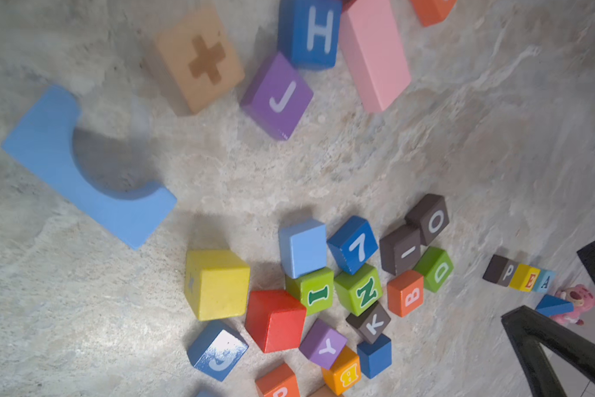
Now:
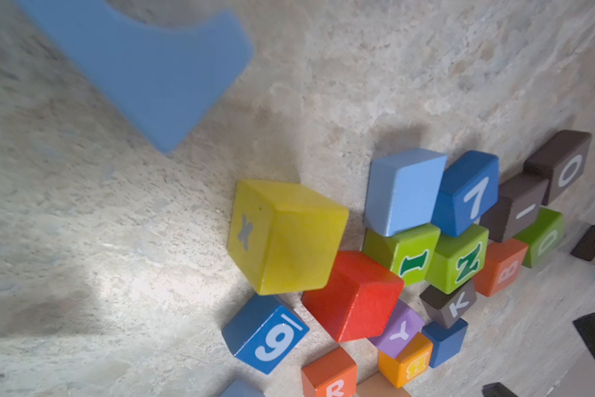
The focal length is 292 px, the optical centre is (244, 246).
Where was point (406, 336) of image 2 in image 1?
[333, 350]
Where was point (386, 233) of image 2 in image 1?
[293, 276]
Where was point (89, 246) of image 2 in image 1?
[96, 298]
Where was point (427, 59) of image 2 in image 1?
[304, 168]
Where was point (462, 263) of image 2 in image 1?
[361, 292]
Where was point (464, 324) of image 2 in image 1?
[388, 340]
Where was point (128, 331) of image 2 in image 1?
[121, 353]
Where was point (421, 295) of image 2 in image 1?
[346, 319]
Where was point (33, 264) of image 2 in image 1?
[63, 311]
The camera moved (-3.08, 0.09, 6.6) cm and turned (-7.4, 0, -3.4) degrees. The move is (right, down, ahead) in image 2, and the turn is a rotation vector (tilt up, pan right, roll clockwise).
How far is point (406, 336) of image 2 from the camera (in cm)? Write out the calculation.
Match in image 1: (333, 350)
Lens distortion: small, but non-square pixels can throw off triangulation
Depth by eye ~ 18.0 cm
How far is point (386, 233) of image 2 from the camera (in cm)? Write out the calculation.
Match in image 1: (293, 276)
Lens distortion: small
Without the rotation = (293, 276) rotated by (7.4, 0, 3.4) degrees = (292, 241)
Shift in x = 292 - 386 = -94 px
Pixels from centre = 292 - 244 = 48 px
Depth = (focal length * move right - pixels from centre * move ahead) / shift = (292 * (-3.08) - 48 * 6.6) / (-94) = (-899.36 - 316.8) / (-94) = -1216.16 / (-94) = 12.9 cm
